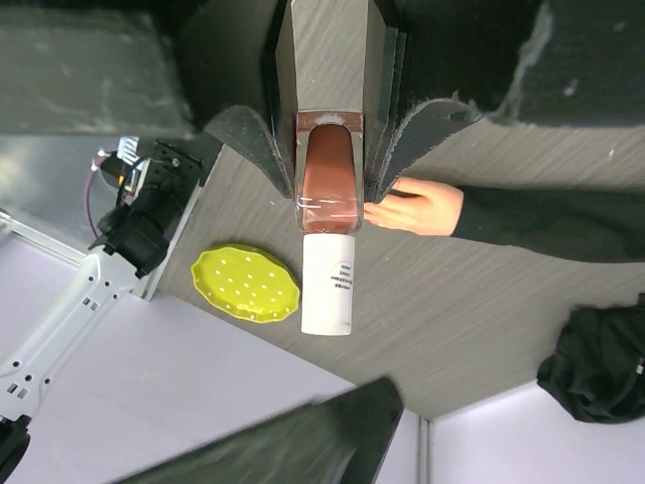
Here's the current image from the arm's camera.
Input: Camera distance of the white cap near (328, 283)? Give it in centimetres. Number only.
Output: 10.9
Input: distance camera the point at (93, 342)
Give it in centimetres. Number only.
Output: 71.6
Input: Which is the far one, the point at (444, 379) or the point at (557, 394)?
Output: point at (444, 379)
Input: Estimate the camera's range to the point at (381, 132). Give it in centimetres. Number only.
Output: 9.2
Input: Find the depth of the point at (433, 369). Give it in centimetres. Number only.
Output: 79.0
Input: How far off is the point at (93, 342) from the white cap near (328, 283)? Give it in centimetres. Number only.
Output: 75.8
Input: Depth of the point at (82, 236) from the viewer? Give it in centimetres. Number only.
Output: 71.5
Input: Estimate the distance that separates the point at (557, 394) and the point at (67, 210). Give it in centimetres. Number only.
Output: 90.0
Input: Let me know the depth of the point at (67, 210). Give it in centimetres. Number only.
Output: 67.3
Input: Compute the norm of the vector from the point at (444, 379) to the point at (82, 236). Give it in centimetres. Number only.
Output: 75.5
